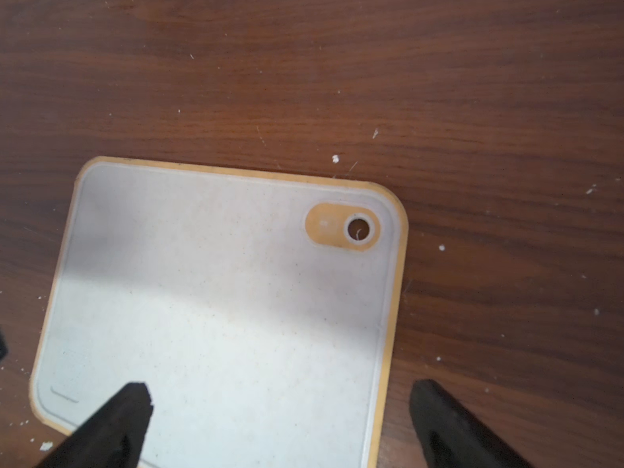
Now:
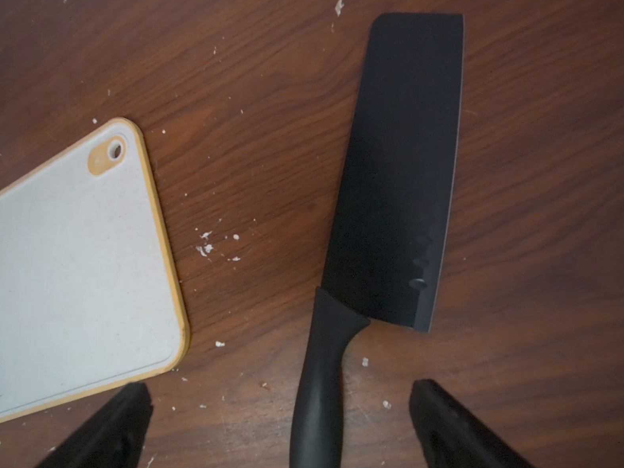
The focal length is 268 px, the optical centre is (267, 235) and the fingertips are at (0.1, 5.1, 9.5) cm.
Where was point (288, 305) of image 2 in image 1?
out of view
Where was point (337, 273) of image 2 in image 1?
out of view
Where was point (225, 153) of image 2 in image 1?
[535, 351]
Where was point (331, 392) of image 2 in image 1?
out of view
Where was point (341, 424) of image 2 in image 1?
out of view
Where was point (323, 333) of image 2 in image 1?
out of view
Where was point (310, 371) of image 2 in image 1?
out of view
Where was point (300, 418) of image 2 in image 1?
out of view
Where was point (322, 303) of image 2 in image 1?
out of view
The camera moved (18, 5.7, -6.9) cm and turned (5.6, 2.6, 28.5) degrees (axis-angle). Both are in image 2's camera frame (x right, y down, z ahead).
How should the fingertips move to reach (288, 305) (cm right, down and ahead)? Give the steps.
Match in image 1: out of view, so can't triangulate
Depth by eye ≈ 18.6 cm
Right of the camera ≈ 1.4 cm
Down from the camera ≈ 4.5 cm
Offset = (right, down, depth) - fingertips = (1.4, 4.5, 18.6) - (0.1, 5.1, 9.5) = (1.3, -0.6, 9.1) cm
Between the fingers? no
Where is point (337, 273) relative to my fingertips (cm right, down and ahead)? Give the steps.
Match in image 1: out of view, so can't triangulate
Depth by eye ≈ 17.5 cm
Right of the camera ≈ 4.6 cm
Down from the camera ≈ 2.3 cm
Offset = (right, down, depth) - fingertips = (4.6, 2.3, 17.5) - (0.1, 5.1, 9.5) = (4.5, -2.8, 8.0) cm
Between the fingers? no
